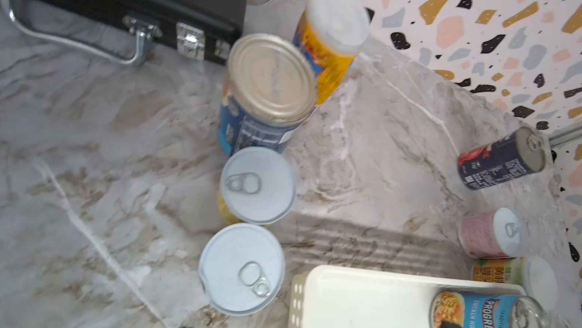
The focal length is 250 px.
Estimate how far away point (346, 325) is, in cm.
31.4
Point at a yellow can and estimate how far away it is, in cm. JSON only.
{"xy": [333, 26], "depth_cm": 22.4}
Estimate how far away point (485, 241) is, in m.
0.401
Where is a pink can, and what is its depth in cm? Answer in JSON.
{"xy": [490, 231], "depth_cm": 39.5}
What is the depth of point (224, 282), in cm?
21.5
